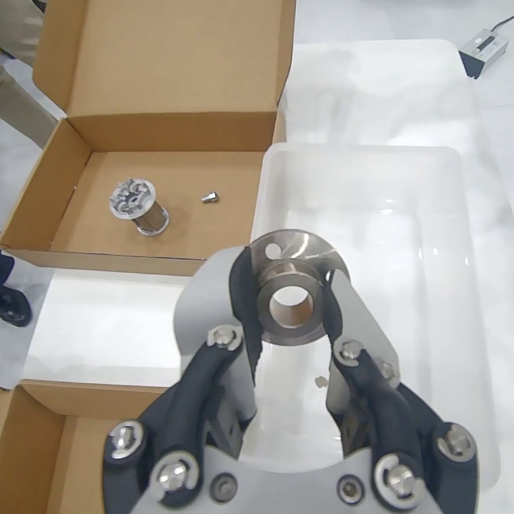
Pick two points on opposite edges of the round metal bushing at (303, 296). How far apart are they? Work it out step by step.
True span ≈ 5.1 cm
Edge pixels: (295, 230), (309, 342)
Apparent span = √((309 − 295)² + (342 − 230)²) = 113 px
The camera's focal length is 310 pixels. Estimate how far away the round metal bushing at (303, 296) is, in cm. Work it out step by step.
Depth = focal length × true span ÷ apparent span = 310 × 5.1 ÷ 113 = 14.0 cm
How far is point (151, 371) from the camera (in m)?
0.341
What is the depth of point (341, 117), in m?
0.454
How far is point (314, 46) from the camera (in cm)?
52.3
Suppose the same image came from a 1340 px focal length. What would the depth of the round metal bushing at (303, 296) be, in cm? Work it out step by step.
Depth = focal length × true span ÷ apparent span = 1340 × 5.1 ÷ 113 = 60.5 cm
